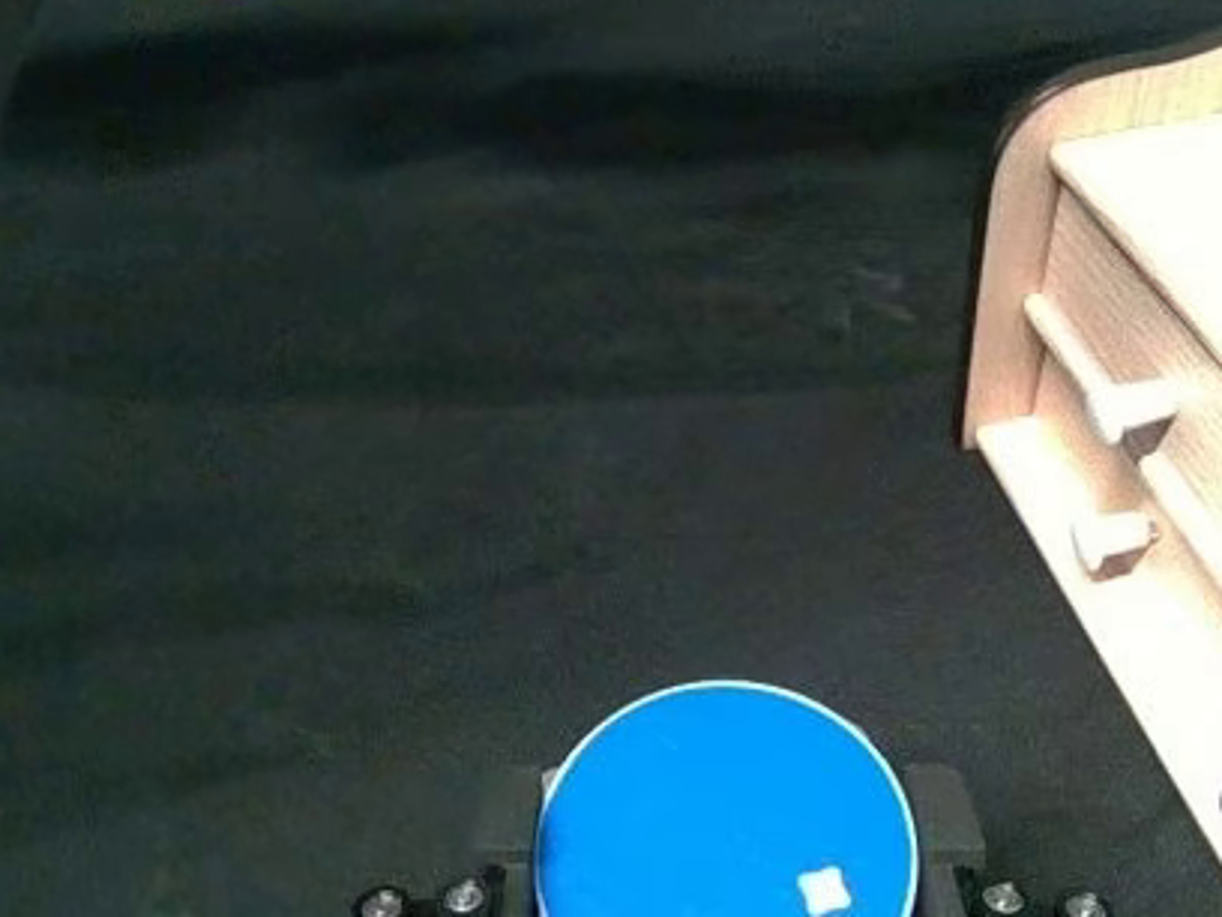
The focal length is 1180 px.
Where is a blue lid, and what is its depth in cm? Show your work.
Pixel: (726, 843)
Opposite edges: (539, 847), (916, 872)
Span in pixels = sqrt((916 - 539)**2 + (872 - 847)**2) = 378 px
Actual span ~ 4.8 cm
Depth = focal length * actual span / span in pixels = 1180 * 4.8 / 378 = 15.0 cm
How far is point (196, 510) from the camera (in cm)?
29.6
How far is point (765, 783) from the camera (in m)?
0.154
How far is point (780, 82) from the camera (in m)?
0.430
